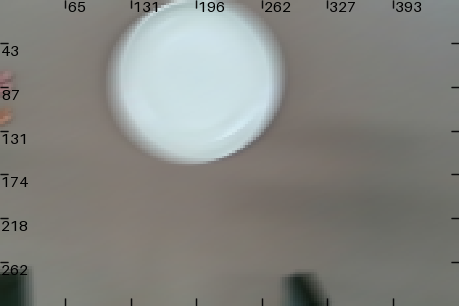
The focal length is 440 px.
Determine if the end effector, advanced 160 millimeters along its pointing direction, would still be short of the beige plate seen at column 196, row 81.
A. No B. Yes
B
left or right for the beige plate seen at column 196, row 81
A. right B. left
A
